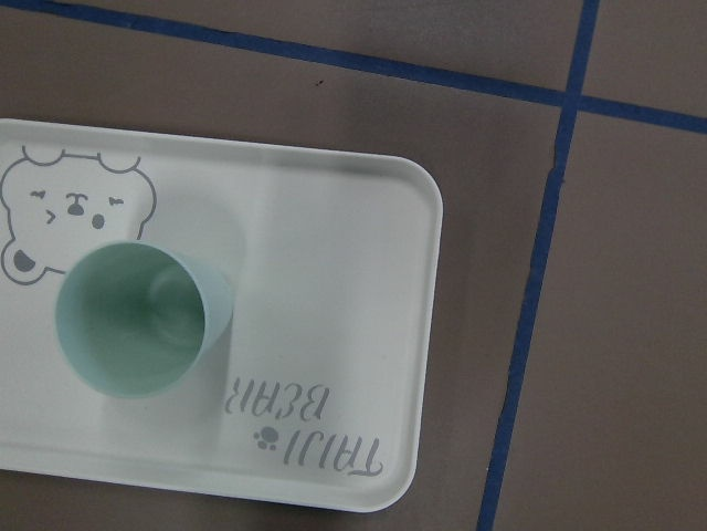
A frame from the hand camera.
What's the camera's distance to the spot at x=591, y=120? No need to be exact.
32 cm.
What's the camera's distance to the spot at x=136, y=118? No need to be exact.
33 cm.
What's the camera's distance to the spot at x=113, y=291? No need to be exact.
29 cm.
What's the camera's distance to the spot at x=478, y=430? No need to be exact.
32 cm.
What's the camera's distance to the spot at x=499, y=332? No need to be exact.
32 cm.
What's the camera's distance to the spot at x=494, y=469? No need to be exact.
32 cm.
